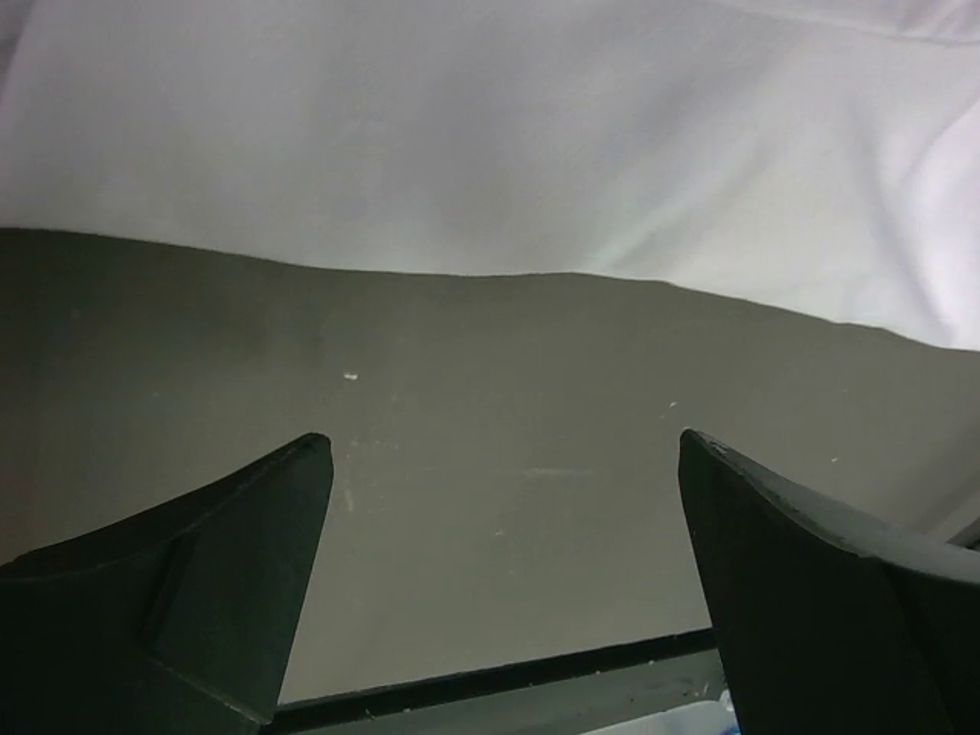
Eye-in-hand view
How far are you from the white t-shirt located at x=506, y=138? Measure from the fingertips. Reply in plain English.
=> From the end effector fingertips to the white t-shirt located at x=506, y=138 it is 75mm.
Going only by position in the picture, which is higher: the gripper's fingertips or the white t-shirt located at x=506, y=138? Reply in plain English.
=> In the picture, the white t-shirt located at x=506, y=138 appears higher than the gripper's fingertips.
